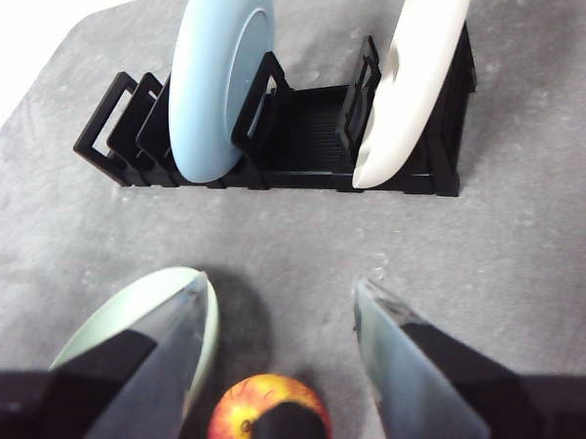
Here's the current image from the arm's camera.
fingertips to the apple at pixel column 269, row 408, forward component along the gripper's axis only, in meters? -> It's 0.083 m.
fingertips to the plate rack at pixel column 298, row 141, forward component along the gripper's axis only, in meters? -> It's 0.323 m.
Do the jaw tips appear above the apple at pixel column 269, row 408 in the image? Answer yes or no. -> Yes.
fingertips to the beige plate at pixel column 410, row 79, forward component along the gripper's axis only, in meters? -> It's 0.123 m.
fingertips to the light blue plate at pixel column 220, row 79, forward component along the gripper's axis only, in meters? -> It's 0.219 m.
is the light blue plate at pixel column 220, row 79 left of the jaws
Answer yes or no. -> Yes
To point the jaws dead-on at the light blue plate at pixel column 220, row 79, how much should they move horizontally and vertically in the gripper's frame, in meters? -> It's 0.044 m to the left and 0.041 m up in the gripper's frame.
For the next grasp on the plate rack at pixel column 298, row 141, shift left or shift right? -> Right, judging by the image.
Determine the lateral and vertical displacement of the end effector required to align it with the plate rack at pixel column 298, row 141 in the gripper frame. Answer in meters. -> To line the gripper up with the plate rack at pixel column 298, row 141 in its own frame, it should move 0.018 m to the right and 0.031 m down.
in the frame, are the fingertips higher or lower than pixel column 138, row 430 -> In the frame, the fingertips appear higher than pixel column 138, row 430.
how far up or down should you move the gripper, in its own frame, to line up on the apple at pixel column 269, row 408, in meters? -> The gripper's vertical error to the apple at pixel column 269, row 408, expressed in its own frame, is 0.134 m down.
